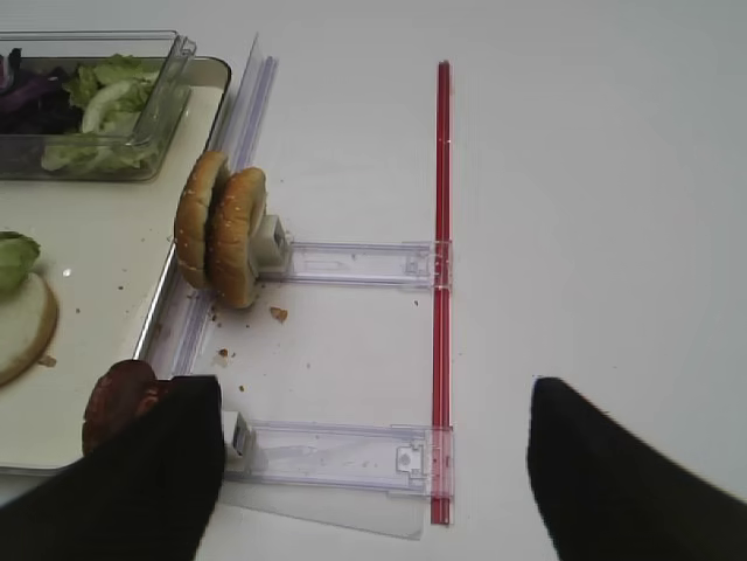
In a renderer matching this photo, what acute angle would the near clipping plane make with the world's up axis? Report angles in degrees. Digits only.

56

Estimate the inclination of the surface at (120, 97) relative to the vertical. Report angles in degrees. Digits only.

73

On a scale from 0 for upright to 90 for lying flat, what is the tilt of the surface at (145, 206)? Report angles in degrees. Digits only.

90

